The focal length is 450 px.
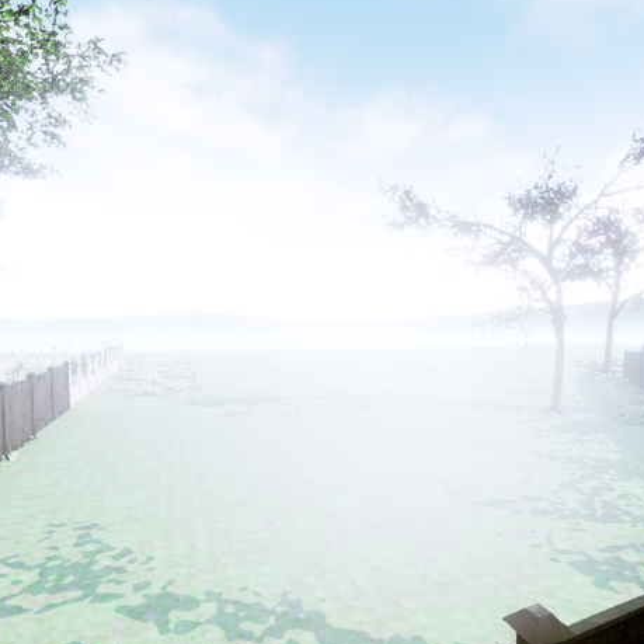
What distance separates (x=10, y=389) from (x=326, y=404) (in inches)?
564

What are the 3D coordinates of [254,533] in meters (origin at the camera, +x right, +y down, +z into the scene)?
(-1.43, 4.64, 9.71)

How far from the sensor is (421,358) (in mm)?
65329

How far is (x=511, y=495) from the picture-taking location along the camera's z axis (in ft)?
36.9

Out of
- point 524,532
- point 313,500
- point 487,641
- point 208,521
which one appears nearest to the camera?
point 487,641

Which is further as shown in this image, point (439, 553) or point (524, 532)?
point (524, 532)

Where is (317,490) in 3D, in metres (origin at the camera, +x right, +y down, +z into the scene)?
(-0.08, 4.68, 12.17)

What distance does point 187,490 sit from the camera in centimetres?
1253

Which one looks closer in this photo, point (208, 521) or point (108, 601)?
point (108, 601)

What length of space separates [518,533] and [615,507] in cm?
327

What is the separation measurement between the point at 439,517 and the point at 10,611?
816 centimetres

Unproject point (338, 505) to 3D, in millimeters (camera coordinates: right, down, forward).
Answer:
(449, 4663, 11045)

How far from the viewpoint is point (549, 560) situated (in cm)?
798

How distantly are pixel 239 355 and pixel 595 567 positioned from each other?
222ft

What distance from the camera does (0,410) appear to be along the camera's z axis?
52.5 ft

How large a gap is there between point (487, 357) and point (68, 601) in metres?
67.4

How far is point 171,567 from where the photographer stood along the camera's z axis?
847 centimetres

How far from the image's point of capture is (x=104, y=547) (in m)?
9.38

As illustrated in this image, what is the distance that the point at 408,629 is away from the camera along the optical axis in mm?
6322

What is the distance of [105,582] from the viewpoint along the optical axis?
807 centimetres

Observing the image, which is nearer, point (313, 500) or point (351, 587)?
point (351, 587)

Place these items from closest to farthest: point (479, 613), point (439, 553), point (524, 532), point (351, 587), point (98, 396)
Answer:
point (479, 613) → point (351, 587) → point (439, 553) → point (524, 532) → point (98, 396)

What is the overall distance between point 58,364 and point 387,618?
5347 centimetres
